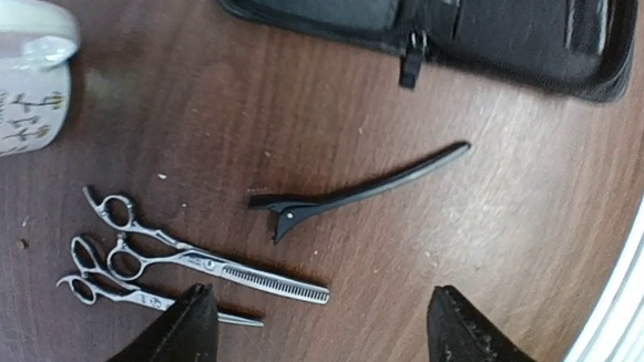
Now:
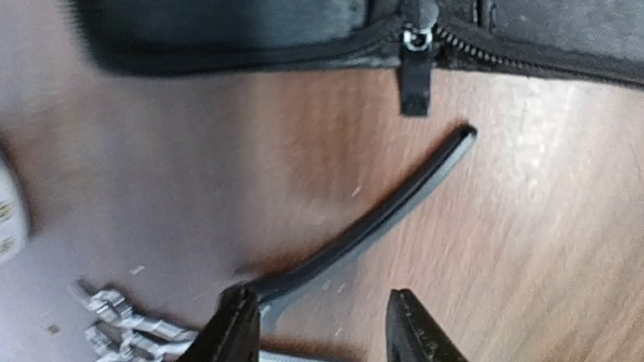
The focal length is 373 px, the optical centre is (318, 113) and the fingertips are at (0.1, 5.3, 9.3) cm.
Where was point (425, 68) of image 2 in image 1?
[418, 58]
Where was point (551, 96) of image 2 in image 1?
[487, 92]
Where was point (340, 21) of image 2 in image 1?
[379, 21]
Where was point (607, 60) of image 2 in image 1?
[523, 69]
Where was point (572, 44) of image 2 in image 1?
[502, 57]
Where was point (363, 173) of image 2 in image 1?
[367, 117]
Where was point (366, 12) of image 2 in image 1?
[393, 21]
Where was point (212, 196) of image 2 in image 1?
[258, 119]
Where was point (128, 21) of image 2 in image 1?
out of view
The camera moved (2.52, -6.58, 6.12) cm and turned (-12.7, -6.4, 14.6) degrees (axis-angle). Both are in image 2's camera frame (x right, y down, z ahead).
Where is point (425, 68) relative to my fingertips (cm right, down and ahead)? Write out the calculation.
Match in image 1: (418, 58)
Lens distortion: small
Corrected for the turn = (418, 58) rotated by (12.7, 6.4, -14.6) degrees = (442, -66)
Parallax in y = -66 − 68 = -134 px
Pixels from centre = -66 − 113 = -179 px
Depth = (focal length × move down − pixels from centre × move ahead) / parallax = (373 × (-6.58) − (-179) × 6.12) / (-134) = (-2454.34 − (-1095.48)) / (-134) = -1358.86 / (-134) = 10.1 cm
Right of the camera = (x − centre x) × depth / focal length = (425 − 318) × 10.1 / 373 = 2.9 cm
Down from the camera = (y − centre y) × depth / focal length = (68 − 113) × 10.1 / 373 = -1.2 cm
From the fingertips = (right, down, depth) − fingertips = (2.9, -1.2, 10.1) − (0.1, 5.3, 9.3) = (2.8, -6.5, 0.8) cm
Would the fingertips close on that exact spot? no
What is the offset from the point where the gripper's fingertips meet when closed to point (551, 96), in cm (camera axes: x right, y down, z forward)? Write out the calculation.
Match in image 1: (487, 92)
Lens distortion: significant, but it mostly cancels in the depth
Corrected for the turn = (487, 92) rotated by (12.7, 6.4, -14.6) degrees = (527, -50)
Parallax in y = -50 − 96 = -146 px
Pixels from centre = -50 − 113 = -163 px
Depth = (focal length × move down − pixels from centre × move ahead) / parallax = (373 × (-6.58) − (-163) × 6.12) / (-146) = (-2454.34 − (-997.56)) / (-146) = -1456.78 / (-146) = 10.0 cm
Right of the camera ≈ 7.2 cm
Down from the camera ≈ -0.5 cm
From the fingertips = (right, down, depth) − fingertips = (7.2, -0.5, 10.0) − (0.1, 5.3, 9.3) = (7.1, -5.8, 0.7) cm
Would the fingertips close on that exact spot? no
